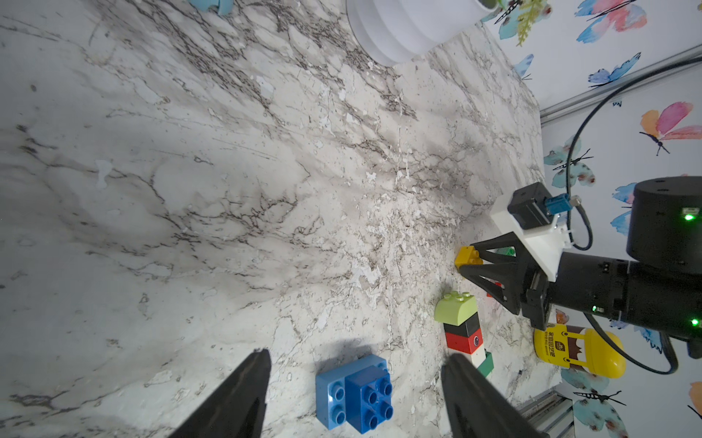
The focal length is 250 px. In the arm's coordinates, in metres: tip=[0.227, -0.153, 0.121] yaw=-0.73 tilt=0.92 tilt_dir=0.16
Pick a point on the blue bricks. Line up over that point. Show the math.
Blue bricks: at (357, 395)
Going straight down, the gripper lands at: (256, 321)
Gap right in the image ≈ 0.067 m
Gap up in the image ≈ -0.053 m
Image right, in the arm's axes = (cos(yaw), sin(yaw)) = (cos(-0.73), sin(-0.73)) = (0.745, -0.667)
Image up, in the arm's axes = (-sin(yaw), cos(yaw)) = (0.667, 0.745)
Move = gap right * image right + gap up * image up = 0.067 * (0.745, -0.667) + (-0.053) * (0.667, 0.745) = (0.015, -0.084) m
New position = tip + move = (0.227, -0.153) + (0.015, -0.084) = (0.242, -0.237) m
Length of the move = sqrt(0.015^2 + (-0.084)^2) = 0.085 m
Lined up already (within 0.02 m)? 0.085 >= 0.02, so no
